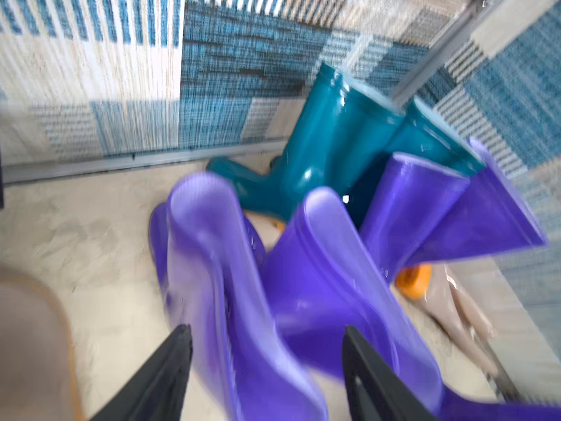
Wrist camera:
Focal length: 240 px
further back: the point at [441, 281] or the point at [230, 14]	the point at [441, 281]
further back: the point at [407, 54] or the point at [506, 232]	the point at [407, 54]
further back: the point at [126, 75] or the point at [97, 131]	the point at [97, 131]
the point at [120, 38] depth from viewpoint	11.0 in
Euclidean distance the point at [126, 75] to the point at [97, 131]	4.5 in
